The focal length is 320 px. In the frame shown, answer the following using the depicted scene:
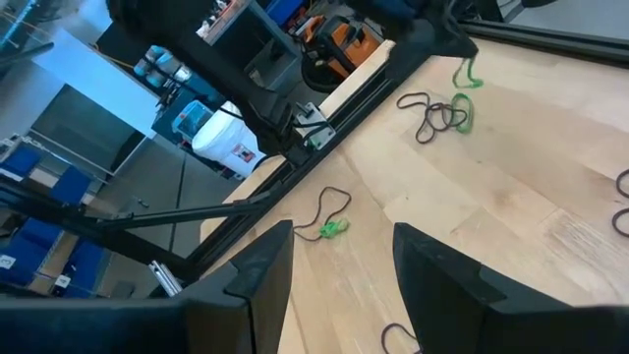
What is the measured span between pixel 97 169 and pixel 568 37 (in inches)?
205.65

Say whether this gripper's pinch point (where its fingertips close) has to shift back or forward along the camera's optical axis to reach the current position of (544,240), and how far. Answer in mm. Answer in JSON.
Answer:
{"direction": "forward", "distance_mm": 192}

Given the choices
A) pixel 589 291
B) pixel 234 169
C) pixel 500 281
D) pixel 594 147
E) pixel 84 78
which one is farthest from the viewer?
pixel 84 78

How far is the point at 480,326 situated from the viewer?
0.197ft

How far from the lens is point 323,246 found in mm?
499

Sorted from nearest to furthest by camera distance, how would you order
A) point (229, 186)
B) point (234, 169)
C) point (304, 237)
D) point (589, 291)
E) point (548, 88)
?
point (589, 291) → point (548, 88) → point (304, 237) → point (234, 169) → point (229, 186)

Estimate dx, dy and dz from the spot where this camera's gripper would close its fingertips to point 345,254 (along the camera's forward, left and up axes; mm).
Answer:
(351, -33, -90)

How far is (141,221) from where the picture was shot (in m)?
0.60

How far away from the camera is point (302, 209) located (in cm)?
59.1

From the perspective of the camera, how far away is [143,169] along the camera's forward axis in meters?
4.47

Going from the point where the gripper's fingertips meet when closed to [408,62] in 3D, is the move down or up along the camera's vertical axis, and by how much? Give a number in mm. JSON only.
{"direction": "up", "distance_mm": 131}

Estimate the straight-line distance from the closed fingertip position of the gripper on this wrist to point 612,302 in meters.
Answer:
0.27

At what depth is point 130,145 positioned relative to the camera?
4645 millimetres

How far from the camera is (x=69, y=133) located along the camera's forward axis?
14.268 feet

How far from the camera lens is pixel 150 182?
4.20 m

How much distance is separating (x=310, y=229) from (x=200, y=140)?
2.04 m

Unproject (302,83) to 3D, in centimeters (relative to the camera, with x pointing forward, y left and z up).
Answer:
(254.5, 10.3, 76.3)

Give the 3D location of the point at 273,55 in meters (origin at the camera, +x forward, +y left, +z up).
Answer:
(3.017, 0.393, 1.168)

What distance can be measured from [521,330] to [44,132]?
18.395 feet

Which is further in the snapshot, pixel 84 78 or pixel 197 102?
pixel 84 78

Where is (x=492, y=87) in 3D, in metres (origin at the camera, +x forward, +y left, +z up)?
(0.449, -0.252, 0.130)

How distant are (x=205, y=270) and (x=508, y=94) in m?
0.66

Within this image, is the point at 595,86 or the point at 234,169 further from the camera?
the point at 234,169

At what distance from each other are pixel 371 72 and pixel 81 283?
3602mm

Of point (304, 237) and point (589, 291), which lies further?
point (304, 237)

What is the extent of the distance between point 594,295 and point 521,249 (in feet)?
0.21

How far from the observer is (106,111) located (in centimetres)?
446.7
